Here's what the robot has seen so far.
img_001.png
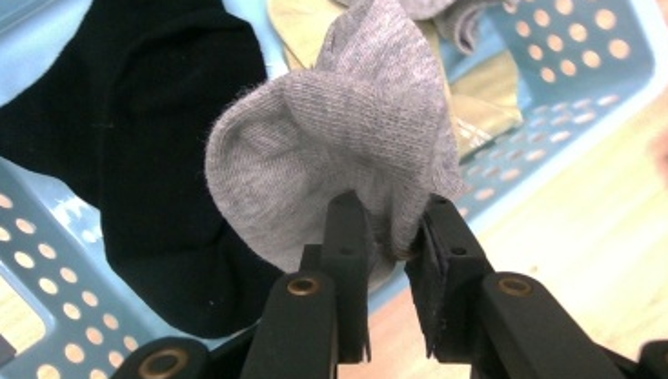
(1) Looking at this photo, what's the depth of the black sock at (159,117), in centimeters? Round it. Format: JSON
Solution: {"estimate_cm": 20}
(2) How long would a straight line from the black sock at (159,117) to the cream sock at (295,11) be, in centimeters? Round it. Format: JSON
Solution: {"estimate_cm": 9}
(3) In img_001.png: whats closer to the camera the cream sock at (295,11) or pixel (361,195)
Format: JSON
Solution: {"estimate": "pixel (361,195)"}
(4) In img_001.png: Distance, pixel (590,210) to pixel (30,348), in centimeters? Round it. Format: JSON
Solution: {"estimate_cm": 31}
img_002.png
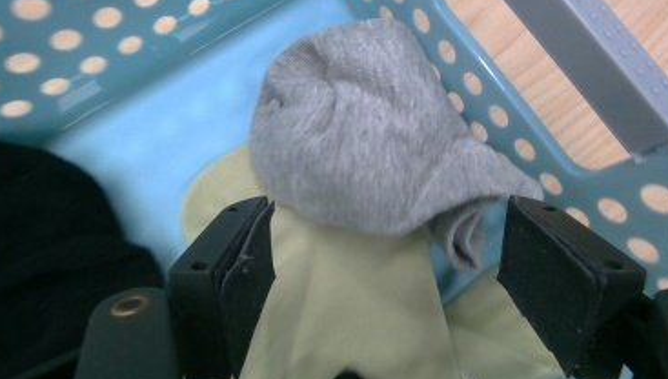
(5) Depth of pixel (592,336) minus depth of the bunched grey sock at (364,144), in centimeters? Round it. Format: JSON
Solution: {"estimate_cm": -6}
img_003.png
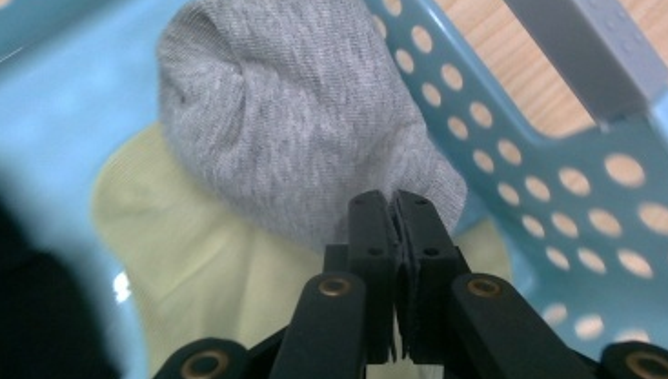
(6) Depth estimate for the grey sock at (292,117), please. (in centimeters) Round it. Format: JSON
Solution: {"estimate_cm": 10}
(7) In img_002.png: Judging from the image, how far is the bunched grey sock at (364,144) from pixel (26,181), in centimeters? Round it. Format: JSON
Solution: {"estimate_cm": 12}
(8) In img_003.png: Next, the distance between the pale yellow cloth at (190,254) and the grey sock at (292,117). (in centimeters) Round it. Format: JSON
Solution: {"estimate_cm": 6}
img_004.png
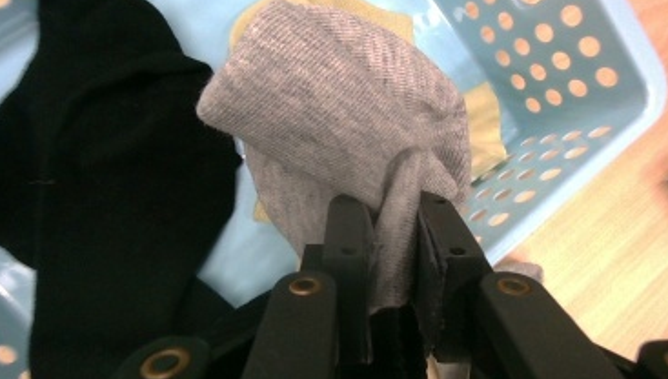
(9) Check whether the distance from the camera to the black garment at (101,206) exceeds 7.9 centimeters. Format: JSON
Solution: {"estimate": true}
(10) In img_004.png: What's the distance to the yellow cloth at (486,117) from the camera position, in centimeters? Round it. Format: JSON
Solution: {"estimate_cm": 21}
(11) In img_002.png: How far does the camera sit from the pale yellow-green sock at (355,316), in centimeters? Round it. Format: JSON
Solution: {"estimate_cm": 15}
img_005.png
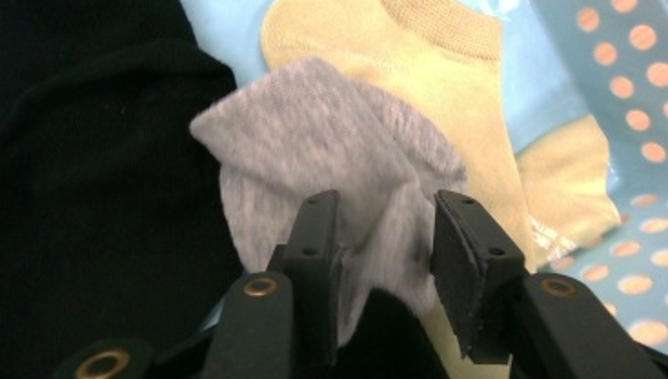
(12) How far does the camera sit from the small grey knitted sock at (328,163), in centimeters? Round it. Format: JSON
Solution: {"estimate_cm": 10}
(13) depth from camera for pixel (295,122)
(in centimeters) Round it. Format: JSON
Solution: {"estimate_cm": 10}
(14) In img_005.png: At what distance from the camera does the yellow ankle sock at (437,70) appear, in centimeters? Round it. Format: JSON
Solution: {"estimate_cm": 16}
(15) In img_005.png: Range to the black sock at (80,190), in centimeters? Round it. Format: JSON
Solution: {"estimate_cm": 12}
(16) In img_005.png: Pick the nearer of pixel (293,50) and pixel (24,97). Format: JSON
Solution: {"estimate": "pixel (24,97)"}
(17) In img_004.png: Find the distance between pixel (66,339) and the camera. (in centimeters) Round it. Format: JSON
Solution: {"estimate_cm": 17}
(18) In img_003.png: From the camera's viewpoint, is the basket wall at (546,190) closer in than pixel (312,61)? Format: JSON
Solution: {"estimate": false}
